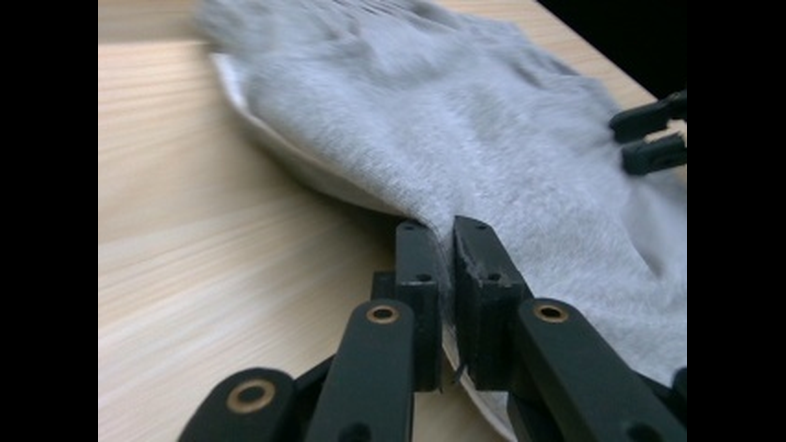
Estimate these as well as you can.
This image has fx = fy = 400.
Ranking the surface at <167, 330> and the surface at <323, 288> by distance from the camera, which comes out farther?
the surface at <323, 288>
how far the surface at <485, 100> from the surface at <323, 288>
6.5 inches
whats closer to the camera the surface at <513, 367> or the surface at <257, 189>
the surface at <513, 367>
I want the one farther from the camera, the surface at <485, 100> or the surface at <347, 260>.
the surface at <485, 100>
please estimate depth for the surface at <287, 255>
6.0 inches
